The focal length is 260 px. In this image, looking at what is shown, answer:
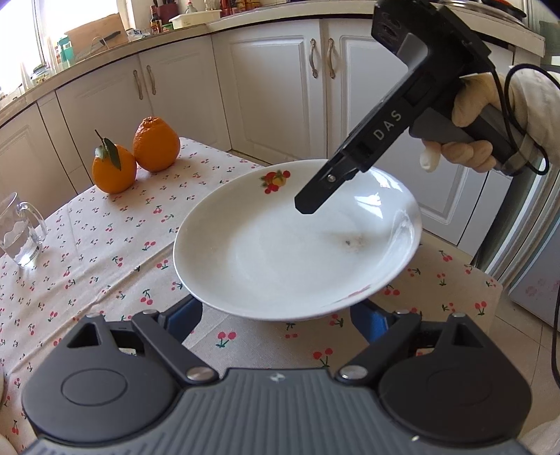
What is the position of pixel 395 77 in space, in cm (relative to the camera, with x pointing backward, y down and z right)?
(-59.4, -45.3, 34.0)

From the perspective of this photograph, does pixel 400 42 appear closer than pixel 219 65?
Yes

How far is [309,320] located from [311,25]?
0.87m

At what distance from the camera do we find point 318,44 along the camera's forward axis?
0.68 metres

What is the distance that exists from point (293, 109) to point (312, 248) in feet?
2.97

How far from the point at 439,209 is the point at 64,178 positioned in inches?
56.51

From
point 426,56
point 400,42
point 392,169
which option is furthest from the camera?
point 392,169

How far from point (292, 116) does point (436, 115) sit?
2.968ft

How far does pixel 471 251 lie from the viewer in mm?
728

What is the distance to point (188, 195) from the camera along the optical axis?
0.34 metres

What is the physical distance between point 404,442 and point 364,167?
5.31 inches

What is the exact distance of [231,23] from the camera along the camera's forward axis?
78.6 centimetres

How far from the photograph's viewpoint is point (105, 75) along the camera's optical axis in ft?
2.39

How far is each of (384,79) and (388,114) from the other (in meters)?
0.68

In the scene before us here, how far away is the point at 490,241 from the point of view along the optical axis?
66.0 cm

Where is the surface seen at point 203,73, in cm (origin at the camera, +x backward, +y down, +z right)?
(-104.6, -77.8, -35.3)

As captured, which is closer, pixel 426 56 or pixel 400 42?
pixel 426 56

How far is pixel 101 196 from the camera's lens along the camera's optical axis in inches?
14.55

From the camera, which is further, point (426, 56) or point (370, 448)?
point (426, 56)

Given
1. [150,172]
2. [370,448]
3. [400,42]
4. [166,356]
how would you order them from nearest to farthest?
[370,448]
[166,356]
[400,42]
[150,172]

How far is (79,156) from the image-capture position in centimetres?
81.3

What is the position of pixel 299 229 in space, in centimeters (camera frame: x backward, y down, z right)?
(-20.4, -0.5, 1.8)

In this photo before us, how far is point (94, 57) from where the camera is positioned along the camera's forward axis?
62.1 centimetres
